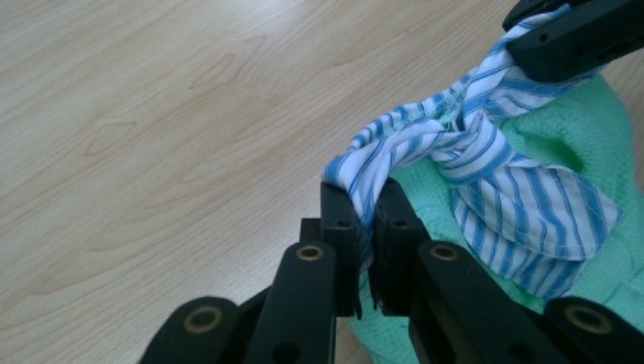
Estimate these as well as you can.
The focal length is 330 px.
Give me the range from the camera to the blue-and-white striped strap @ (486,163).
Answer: roughly 3.8in
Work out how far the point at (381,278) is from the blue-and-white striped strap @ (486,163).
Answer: roughly 1.9in
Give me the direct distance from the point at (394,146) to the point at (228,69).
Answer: roughly 6.1in
